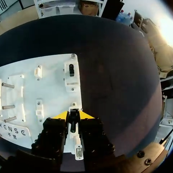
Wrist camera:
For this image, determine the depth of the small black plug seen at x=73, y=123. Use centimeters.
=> Approximately 9.2 centimeters.
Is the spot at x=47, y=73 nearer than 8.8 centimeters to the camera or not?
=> No.
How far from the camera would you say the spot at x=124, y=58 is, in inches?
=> Approximately 8.4 inches.
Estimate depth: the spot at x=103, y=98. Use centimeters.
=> Approximately 17.8 centimeters.
